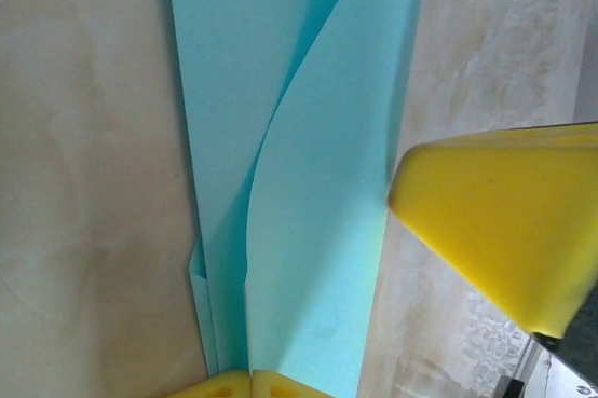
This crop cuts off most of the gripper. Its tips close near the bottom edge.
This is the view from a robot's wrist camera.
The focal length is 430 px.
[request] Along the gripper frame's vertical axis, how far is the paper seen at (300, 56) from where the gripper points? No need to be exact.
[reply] Up 3 inches.
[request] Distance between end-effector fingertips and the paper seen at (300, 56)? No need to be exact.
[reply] 3 inches.
